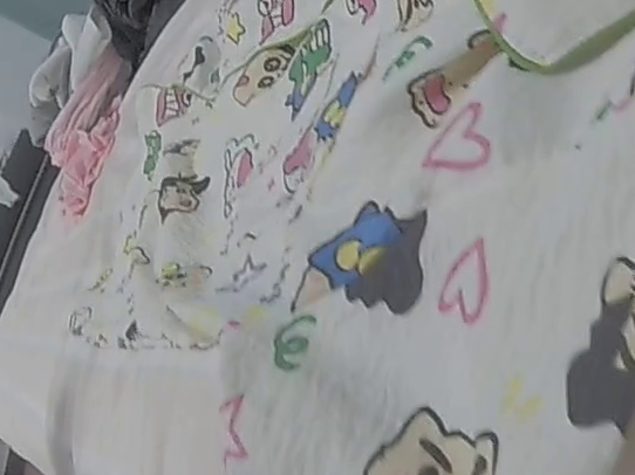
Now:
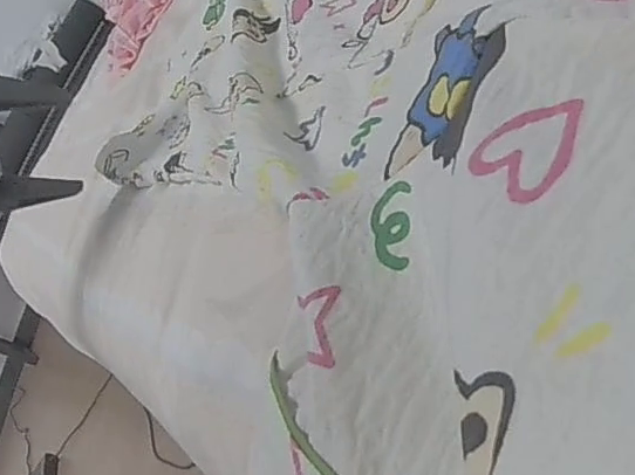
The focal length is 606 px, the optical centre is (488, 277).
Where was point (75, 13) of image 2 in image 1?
[21, 147]
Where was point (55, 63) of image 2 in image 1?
[8, 199]
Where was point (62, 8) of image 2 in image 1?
[8, 142]
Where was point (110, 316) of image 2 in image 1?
out of view
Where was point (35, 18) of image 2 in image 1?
out of view
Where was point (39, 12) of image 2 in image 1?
out of view
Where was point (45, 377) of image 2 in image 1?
out of view
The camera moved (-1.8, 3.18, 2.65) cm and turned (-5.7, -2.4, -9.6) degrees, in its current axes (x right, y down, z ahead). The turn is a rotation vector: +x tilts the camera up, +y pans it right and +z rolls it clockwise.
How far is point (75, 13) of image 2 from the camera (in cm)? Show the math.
Same point in image 1: (21, 147)
Lens distortion: too large to triangulate
Depth ≈ 220.8 cm
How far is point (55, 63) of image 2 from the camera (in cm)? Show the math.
Same point in image 1: (8, 199)
Lens distortion: too large to triangulate
Depth ≈ 216.9 cm
